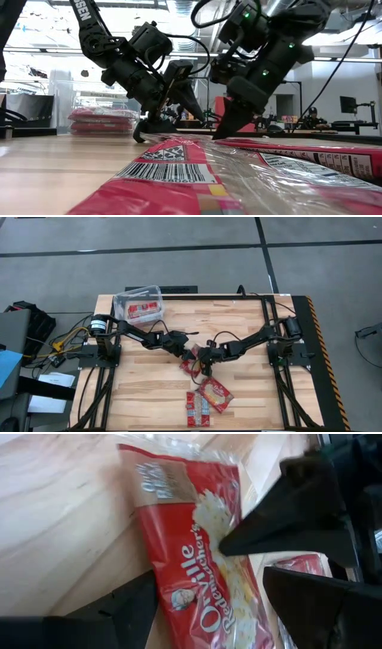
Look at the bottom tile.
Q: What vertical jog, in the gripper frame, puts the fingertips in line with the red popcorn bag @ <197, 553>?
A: 1.3 centimeters up.
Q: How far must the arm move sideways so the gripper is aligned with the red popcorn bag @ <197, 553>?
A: 0.8 centimeters to the left.
